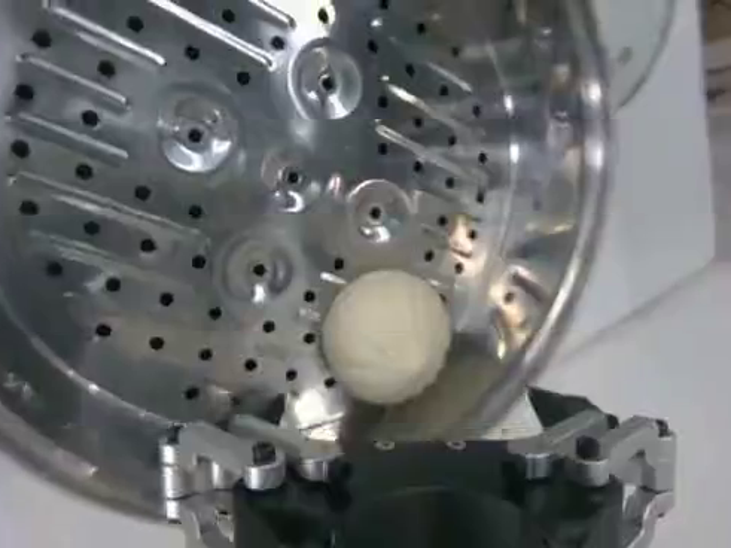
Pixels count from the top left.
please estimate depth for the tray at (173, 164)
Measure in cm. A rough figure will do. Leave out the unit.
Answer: 24
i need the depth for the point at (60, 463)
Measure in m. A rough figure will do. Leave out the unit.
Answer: 0.18
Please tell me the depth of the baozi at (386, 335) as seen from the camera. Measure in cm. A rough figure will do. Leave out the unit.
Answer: 26
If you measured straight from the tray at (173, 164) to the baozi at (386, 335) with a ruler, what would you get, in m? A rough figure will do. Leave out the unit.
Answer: 0.14
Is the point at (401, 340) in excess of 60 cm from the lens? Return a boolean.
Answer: False
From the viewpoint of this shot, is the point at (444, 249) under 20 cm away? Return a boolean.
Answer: False
